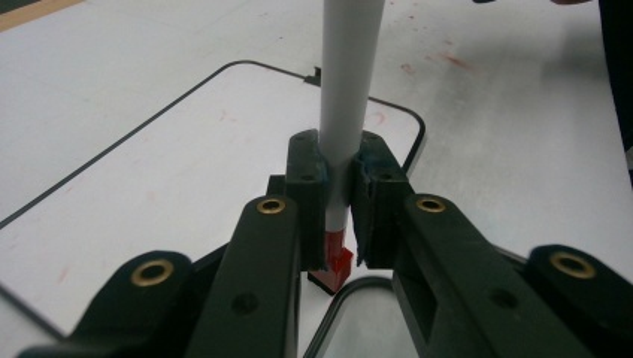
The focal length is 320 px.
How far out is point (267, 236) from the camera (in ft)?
0.216

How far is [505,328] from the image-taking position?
45mm

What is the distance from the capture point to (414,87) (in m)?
0.247

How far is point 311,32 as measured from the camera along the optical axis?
305 mm

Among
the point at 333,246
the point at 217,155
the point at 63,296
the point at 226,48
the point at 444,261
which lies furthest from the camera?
the point at 226,48

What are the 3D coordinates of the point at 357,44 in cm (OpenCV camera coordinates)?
(0.9, -3.0, 7.1)

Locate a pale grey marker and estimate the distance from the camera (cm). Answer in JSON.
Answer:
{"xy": [347, 112], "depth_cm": 8.4}

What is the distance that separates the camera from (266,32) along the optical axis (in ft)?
0.996

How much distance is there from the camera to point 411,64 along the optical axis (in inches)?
10.61

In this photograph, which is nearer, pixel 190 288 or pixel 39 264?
pixel 190 288

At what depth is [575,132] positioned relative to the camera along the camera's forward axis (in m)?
0.217

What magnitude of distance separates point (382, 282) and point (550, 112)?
0.190 meters

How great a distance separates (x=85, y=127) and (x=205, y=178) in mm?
99

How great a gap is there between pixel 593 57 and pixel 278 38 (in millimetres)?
284

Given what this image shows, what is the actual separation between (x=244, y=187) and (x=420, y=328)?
0.405ft

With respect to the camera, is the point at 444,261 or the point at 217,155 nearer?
the point at 444,261

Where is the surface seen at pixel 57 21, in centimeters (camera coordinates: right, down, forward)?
(-24.8, -15.1, 30.9)

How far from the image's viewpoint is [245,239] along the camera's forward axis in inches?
2.56
